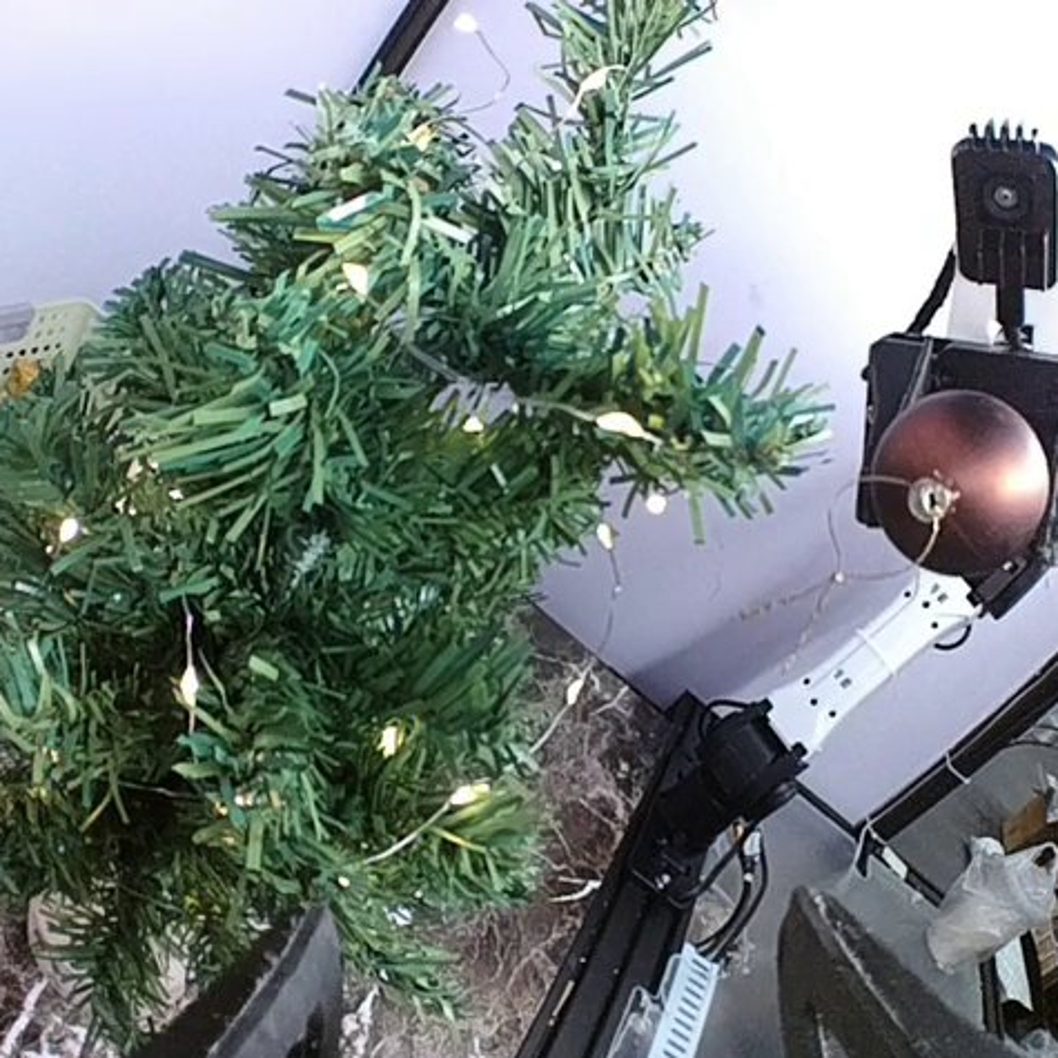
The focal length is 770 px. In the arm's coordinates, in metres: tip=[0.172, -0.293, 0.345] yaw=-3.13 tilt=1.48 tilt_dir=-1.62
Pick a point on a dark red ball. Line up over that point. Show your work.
Dark red ball: at (956, 439)
Where the gripper would land: below the image
Offset right in the image ≈ 0.063 m
Offset up in the image ≈ 0.100 m
Image right, in the arm's axes = (cos(yaw), sin(yaw)) = (cos(-3.13), sin(-3.13)) = (-1.000, -0.012)
Image up, in the arm's axes = (-sin(yaw), cos(yaw)) = (0.012, -1.000)
Move = offset right * image right + offset up * image up = 0.063 * (-1.000, -0.012) + 0.100 * (0.012, -1.000) = (-0.062, -0.101) m
New position = tip + move = (0.172, -0.293) + (-0.062, -0.101) = (0.110, -0.394) m
Length of the move = sqrt((-0.062)^2 + (-0.101)^2) = 0.119 m
Lined up before moving (within 0.02 m)? 0.119 >= 0.02, so no
